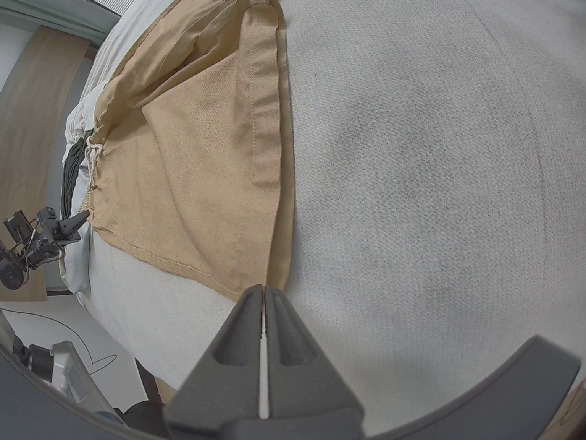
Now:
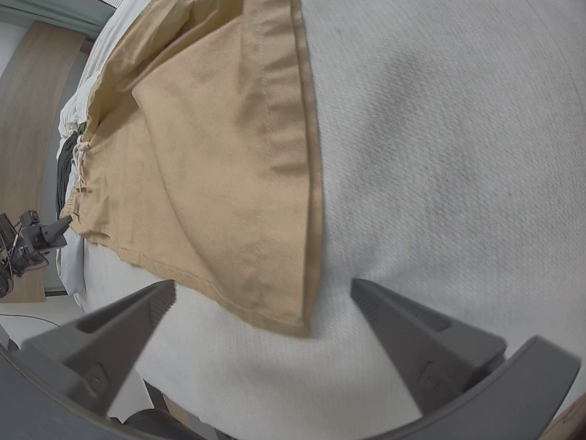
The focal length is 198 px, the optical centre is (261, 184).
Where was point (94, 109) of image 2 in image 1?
[104, 119]
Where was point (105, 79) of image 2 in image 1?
[116, 96]
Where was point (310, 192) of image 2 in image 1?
[281, 203]
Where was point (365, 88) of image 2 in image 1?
[330, 124]
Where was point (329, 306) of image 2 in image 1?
[300, 291]
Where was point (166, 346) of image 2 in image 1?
[168, 336]
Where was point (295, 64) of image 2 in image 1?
[277, 101]
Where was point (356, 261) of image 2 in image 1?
[319, 259]
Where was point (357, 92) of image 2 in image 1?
[323, 127]
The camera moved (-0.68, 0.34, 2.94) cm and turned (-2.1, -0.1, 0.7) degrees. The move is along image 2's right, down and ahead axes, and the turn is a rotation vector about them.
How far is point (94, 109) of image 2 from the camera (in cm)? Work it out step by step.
In image 1: (104, 119)
Lens distortion: too large to triangulate
Depth ~ 23.0 cm
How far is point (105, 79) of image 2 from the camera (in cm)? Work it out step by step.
In image 1: (116, 96)
Lens distortion: too large to triangulate
Depth ~ 18.6 cm
